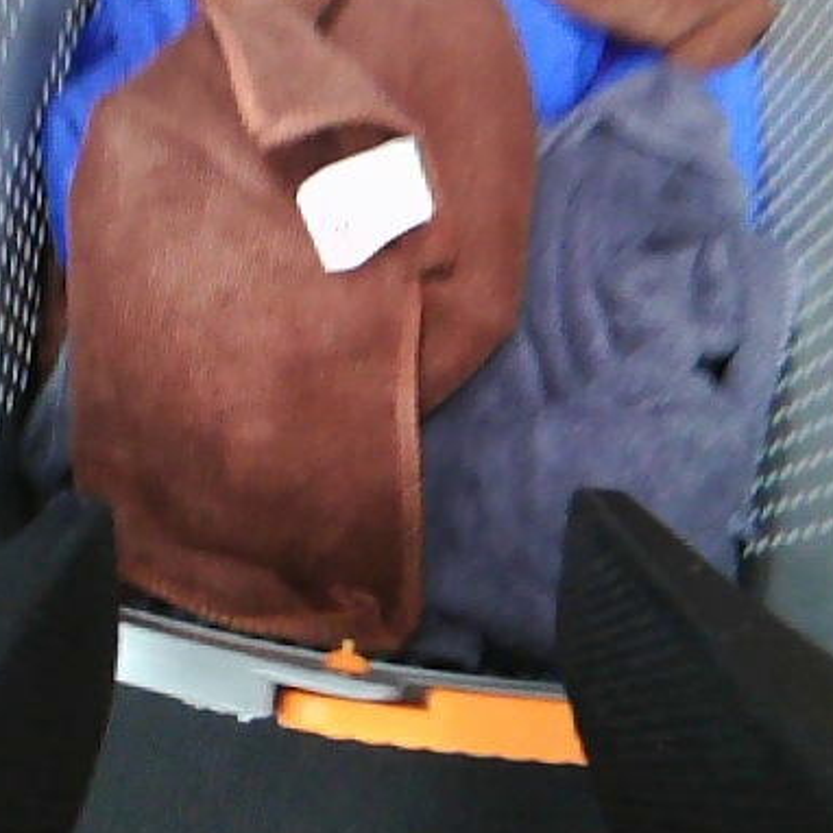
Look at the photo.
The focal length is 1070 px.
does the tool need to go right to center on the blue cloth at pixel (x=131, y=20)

No.

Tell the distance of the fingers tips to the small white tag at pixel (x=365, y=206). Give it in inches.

7.0 inches.

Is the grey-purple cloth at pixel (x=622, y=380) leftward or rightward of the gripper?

Right.

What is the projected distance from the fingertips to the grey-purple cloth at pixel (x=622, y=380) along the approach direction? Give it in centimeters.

18.6 centimeters.

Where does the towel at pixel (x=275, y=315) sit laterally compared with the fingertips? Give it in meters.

Left: 0.014 meters.

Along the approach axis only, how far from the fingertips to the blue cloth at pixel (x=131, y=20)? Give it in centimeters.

28.3 centimeters.

